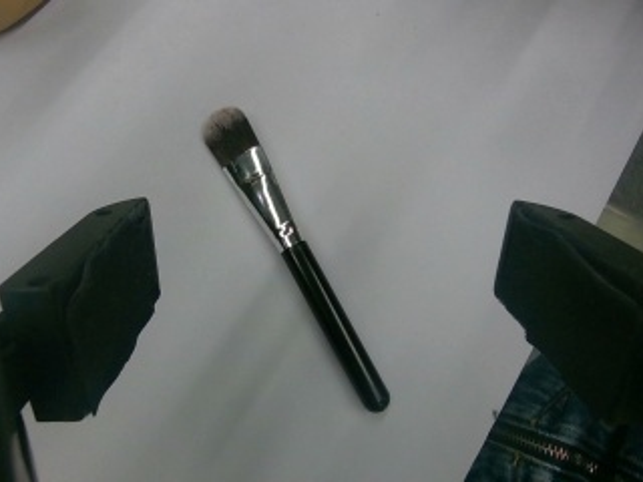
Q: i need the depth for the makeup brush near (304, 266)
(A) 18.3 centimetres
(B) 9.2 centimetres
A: A
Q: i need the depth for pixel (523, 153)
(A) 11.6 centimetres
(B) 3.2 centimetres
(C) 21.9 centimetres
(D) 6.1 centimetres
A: C
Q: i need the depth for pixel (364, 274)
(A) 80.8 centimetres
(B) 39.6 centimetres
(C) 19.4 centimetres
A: C
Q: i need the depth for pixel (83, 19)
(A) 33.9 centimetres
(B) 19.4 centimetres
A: B
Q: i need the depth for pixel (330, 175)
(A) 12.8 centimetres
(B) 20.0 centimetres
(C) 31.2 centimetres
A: B
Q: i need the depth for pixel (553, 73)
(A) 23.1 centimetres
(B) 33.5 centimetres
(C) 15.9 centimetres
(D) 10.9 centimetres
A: A
